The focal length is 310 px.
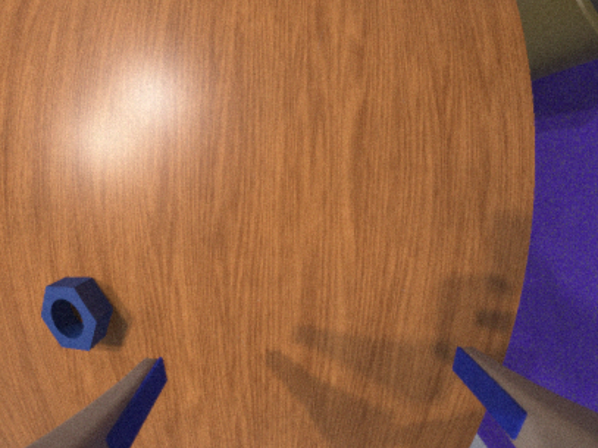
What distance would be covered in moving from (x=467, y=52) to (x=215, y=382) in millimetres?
247

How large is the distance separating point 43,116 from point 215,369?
0.616 ft

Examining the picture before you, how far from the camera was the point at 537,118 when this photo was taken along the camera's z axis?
1.229 feet

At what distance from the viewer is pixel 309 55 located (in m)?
0.145

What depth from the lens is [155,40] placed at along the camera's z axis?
13.9cm

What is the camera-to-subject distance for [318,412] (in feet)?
0.565

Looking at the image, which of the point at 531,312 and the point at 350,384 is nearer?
the point at 350,384

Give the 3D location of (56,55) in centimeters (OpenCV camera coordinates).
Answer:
(-14.9, -10.8, 13.4)

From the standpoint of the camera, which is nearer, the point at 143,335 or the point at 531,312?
the point at 143,335

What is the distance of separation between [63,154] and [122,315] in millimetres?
101

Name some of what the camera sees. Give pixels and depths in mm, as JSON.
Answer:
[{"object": "nut", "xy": [68, 320], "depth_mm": 148}]

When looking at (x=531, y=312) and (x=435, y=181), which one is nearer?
(x=435, y=181)

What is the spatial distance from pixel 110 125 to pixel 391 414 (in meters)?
0.246

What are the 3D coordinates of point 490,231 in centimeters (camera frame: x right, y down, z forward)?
(11.3, 0.4, 16.2)

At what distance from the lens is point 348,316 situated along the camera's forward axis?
0.164 m

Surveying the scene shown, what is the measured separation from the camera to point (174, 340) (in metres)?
0.161

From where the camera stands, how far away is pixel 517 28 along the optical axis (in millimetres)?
146

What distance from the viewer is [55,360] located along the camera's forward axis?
16.0 cm
